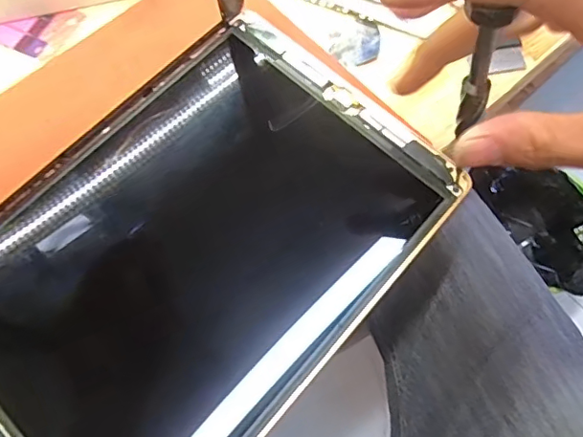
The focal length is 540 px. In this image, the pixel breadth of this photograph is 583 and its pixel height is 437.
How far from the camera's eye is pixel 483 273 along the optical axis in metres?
0.437

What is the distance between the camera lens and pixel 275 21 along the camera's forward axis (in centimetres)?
31.0

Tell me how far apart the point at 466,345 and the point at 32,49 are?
37.3cm

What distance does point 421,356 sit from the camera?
1.480 ft

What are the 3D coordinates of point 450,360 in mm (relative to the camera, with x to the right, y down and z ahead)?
(127, 111, 433)

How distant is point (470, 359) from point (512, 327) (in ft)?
0.135

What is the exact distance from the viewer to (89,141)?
0.292 m

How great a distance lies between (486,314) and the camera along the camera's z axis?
1.400 feet

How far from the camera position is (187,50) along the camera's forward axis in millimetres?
299

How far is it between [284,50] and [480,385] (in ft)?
0.958

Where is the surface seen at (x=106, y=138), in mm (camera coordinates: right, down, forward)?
(-102, -46, 301)

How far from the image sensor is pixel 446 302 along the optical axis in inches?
17.38

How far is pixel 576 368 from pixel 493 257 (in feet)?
0.330

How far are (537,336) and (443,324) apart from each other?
0.071 metres

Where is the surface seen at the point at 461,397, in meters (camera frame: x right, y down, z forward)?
(0.133, 0.136, 0.425)

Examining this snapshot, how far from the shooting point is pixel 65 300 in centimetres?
39.4

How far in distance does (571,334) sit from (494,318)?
0.218 ft

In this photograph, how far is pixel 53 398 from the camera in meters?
0.375
